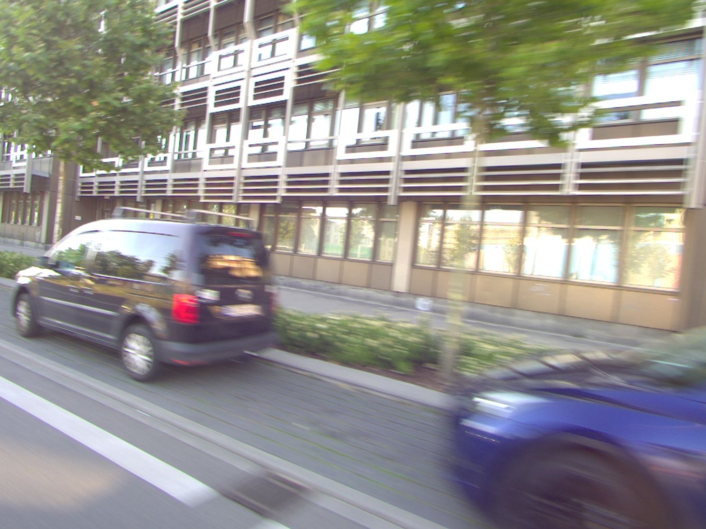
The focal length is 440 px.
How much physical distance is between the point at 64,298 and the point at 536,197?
38.4 ft

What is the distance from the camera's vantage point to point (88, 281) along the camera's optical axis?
526 centimetres

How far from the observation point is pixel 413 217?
14747mm

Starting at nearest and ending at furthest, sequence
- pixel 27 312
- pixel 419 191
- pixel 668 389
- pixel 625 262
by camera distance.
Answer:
pixel 668 389 → pixel 27 312 → pixel 625 262 → pixel 419 191

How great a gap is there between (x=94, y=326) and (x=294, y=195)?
11.7 metres

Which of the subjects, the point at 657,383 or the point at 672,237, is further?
the point at 672,237

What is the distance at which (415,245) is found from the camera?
1475 cm

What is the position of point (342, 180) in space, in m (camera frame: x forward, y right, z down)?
(15.12, -0.39, -2.79)

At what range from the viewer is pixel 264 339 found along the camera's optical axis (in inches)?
215

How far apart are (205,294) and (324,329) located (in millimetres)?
2297

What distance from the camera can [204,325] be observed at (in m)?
4.69

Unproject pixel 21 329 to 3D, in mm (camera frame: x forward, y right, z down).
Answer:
(6047, -4736, 894)

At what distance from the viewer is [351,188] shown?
48.9ft

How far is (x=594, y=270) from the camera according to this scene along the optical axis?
1201 cm

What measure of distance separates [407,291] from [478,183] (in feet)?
29.4

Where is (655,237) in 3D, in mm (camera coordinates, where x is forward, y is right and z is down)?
(11245, 7619, -637)

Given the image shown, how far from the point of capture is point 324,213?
16988 mm

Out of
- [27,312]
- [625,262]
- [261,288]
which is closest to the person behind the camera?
[261,288]

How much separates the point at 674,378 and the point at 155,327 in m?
4.45

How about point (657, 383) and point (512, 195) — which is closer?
point (657, 383)

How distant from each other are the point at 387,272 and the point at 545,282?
5.04 metres

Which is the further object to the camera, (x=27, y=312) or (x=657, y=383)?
(x=27, y=312)

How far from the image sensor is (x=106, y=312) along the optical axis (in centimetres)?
497
